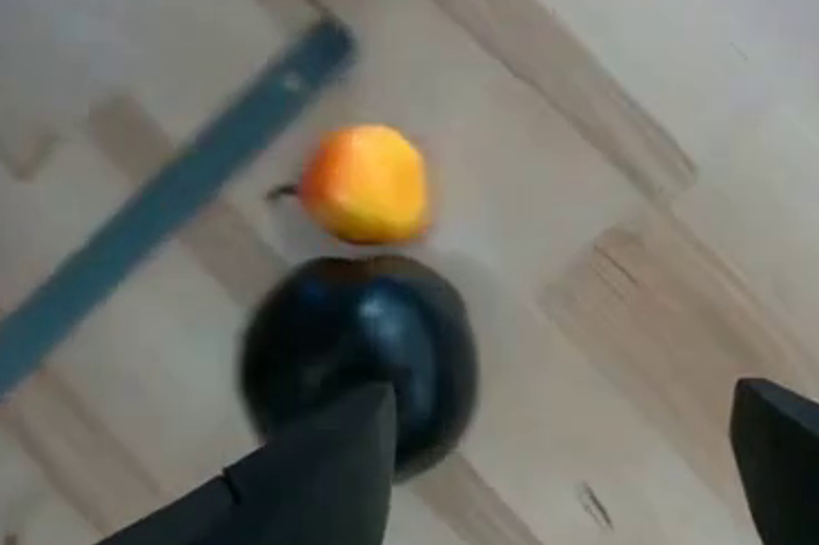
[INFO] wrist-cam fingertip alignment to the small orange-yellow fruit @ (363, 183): 1.8 inches left, 0.8 inches up
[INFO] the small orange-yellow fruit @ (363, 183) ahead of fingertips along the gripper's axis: 3.1 inches
